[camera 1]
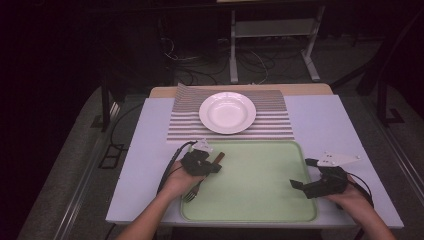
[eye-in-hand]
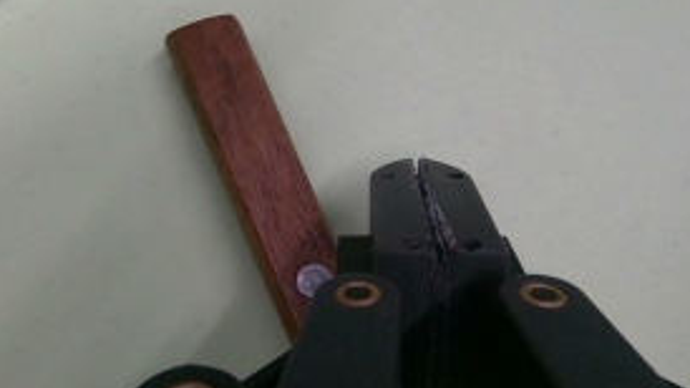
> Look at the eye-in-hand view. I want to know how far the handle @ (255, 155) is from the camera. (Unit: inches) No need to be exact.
The camera is separated from the handle @ (255, 155) by 4 in.
